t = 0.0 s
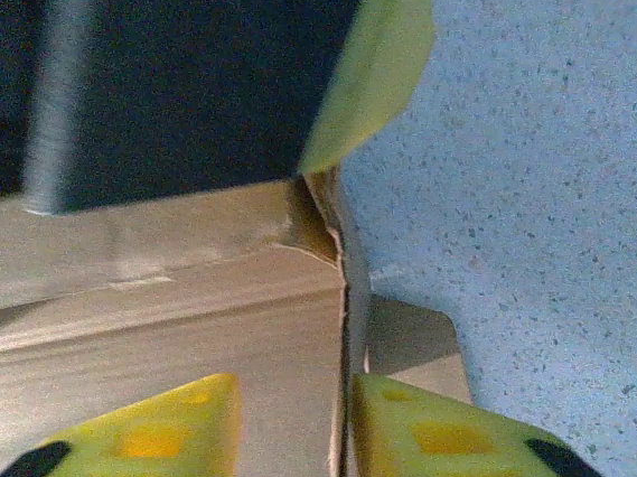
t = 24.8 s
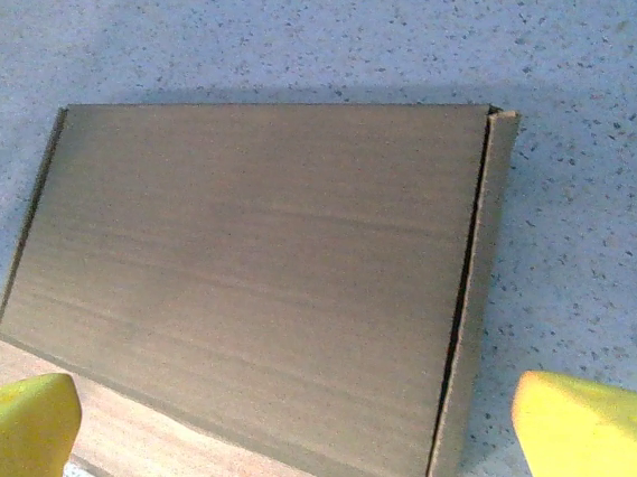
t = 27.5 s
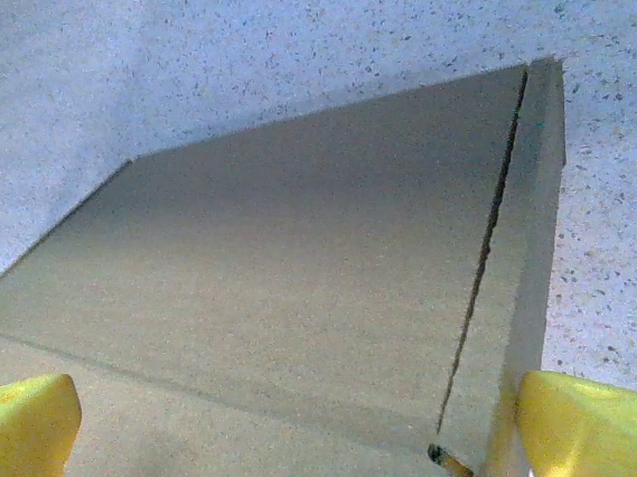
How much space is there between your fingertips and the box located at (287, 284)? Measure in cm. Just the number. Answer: 5.5
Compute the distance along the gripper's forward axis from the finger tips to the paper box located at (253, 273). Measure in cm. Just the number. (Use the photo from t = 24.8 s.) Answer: 10.8
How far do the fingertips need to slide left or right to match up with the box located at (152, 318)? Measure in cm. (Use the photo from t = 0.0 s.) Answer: left 8.1
